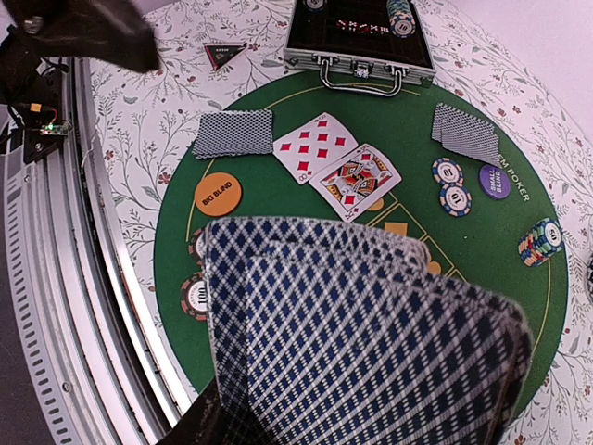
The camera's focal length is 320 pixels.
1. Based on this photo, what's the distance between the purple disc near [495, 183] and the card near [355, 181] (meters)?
0.179
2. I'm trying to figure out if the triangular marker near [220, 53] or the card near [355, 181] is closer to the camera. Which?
card
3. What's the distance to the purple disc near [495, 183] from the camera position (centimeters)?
32.9
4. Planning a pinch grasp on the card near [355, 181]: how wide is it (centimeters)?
5.8
